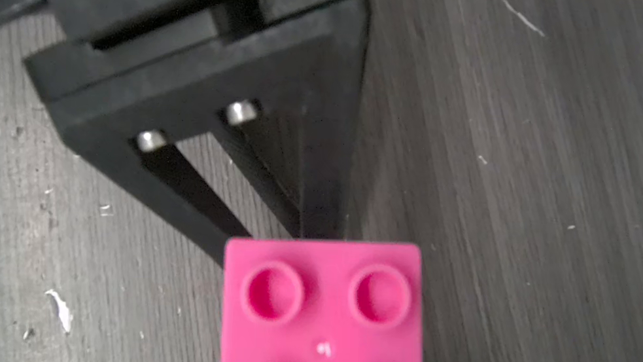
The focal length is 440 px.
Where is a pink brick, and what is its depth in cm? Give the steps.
Location: (324, 304)
Edges: (221, 349), (421, 355)
Apparent size = sqrt((421 - 221)**2 + (355 - 349)**2) = 200 px
Physical size ~ 3.2 cm
Depth = focal length * physical size / apparent size = 440 * 3.2 / 200 = 7.0 cm
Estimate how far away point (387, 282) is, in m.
0.07
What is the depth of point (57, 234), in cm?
16.3
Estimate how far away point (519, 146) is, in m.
0.18
